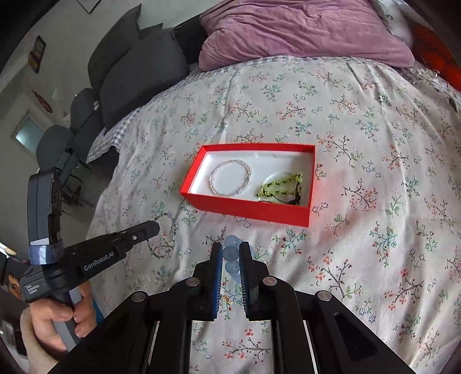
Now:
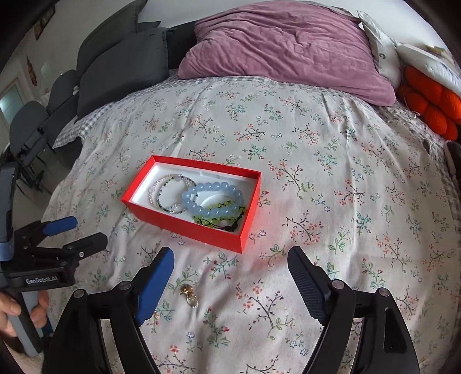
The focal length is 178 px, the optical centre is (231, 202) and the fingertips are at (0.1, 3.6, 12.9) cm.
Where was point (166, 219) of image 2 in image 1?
[230, 203]
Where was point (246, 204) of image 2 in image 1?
[306, 178]
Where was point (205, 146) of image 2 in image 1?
[251, 129]
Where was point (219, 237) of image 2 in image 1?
[286, 212]
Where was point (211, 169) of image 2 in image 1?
[266, 149]
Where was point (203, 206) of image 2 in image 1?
[265, 185]
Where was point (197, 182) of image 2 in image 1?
[254, 164]
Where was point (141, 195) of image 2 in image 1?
[199, 185]
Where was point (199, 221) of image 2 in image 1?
[263, 200]
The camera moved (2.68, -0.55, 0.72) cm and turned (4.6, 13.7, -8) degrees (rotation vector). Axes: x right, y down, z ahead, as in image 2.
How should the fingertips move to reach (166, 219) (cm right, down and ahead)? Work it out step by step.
Match in image 1: (230, 203)
Lens distortion: too large to triangulate
Estimated depth ~ 21.0 cm
Right of the camera ~ -8.0 cm
Down from the camera ~ 2.1 cm
Offset = (right, down, depth) - fingertips = (-8.0, 2.1, 21.0) - (0.1, 3.6, 12.9) = (-8.1, -1.5, 8.1) cm
Between the fingers? no
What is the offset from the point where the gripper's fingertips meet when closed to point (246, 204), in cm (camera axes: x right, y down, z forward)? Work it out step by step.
Match in image 1: (306, 178)
Lens distortion: too large to triangulate
Estimated depth ~ 21.2 cm
Right of the camera = (x - centre x) * depth / focal length = (246 - 231) * 21.2 / 178 = 1.8 cm
Down from the camera = (y - centre y) * depth / focal length = (204 - 202) * 21.2 / 178 = 0.2 cm
Offset = (right, down, depth) - fingertips = (1.8, 0.2, 21.2) - (0.1, 3.6, 12.9) = (1.7, -3.4, 8.3) cm
Between the fingers? no
